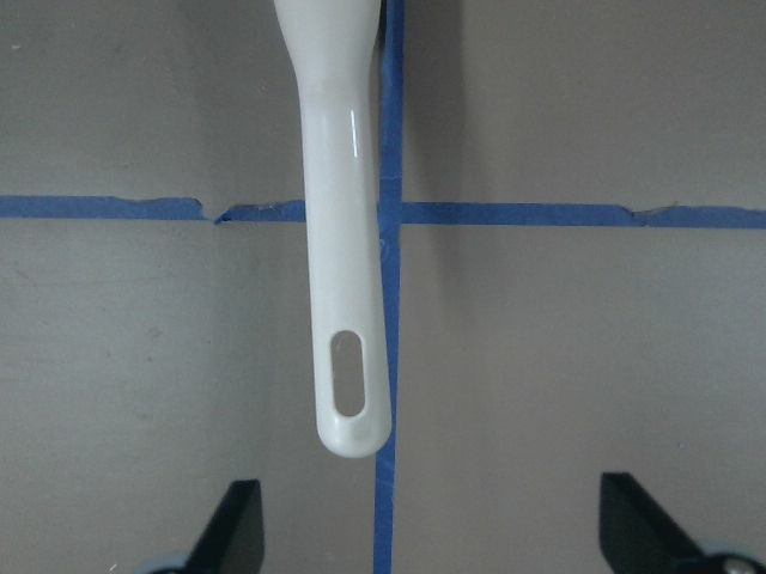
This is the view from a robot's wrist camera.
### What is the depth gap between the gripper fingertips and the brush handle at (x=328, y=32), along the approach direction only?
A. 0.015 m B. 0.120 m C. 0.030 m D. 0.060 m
C

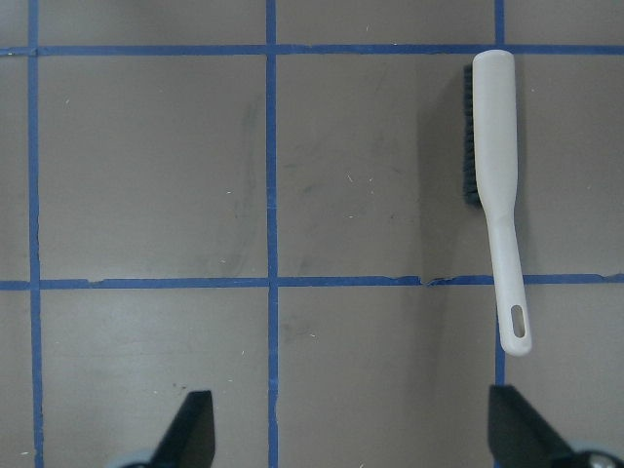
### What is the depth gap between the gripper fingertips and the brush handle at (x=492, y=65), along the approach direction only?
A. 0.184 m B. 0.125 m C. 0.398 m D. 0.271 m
D

